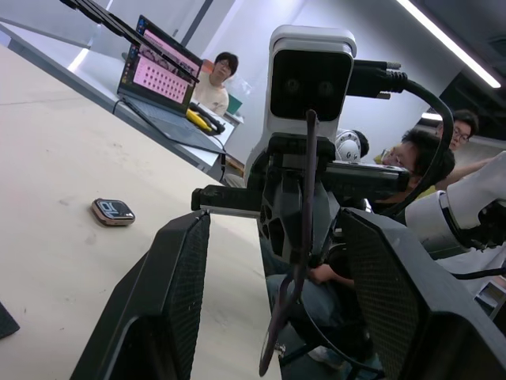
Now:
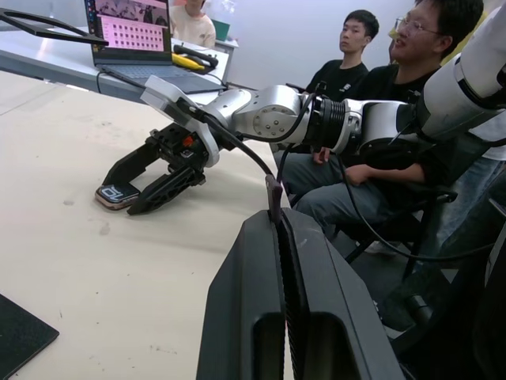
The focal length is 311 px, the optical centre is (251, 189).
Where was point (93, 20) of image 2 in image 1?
[133, 57]
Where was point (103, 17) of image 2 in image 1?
[142, 58]
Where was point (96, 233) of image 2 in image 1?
[81, 241]
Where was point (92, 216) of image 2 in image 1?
[82, 223]
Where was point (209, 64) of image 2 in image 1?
[216, 128]
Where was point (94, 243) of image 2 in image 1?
[78, 249]
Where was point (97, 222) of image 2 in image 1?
[86, 230]
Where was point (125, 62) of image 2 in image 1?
[145, 100]
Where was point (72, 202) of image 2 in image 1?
[68, 203]
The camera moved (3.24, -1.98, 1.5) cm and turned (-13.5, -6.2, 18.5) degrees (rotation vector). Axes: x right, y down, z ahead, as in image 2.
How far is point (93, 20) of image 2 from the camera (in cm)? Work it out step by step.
Match in image 1: (133, 57)
Lens distortion: small
With the camera's turn undone = (133, 57) rotated by (13.5, 6.2, -18.5) degrees = (108, 14)
Disparity in x = 108 - 93 = 15 px
Pixels from centre = 108 - 251 = -143 px
Depth = (focal length * move right - pixels from centre * move ahead) / disparity = (311 * 3.24 - (-143) * 1.5) / 15 = (1007.64 - (-214.5)) / 15 = 1222.14 / 15 = 81.5 cm
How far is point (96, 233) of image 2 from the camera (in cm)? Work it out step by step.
Match in image 1: (81, 241)
Lens distortion: small
With the camera's turn undone = (81, 241) rotated by (13.5, 6.2, -18.5) degrees = (138, 210)
Disparity in x = 138 - 96 = 42 px
Pixels from centre = 138 - 251 = -113 px
Depth = (focal length * move right - pixels from centre * move ahead) / disparity = (311 * 3.24 - (-113) * 1.5) / 42 = (1007.64 - (-169.5)) / 42 = 1177.14 / 42 = 28.0 cm
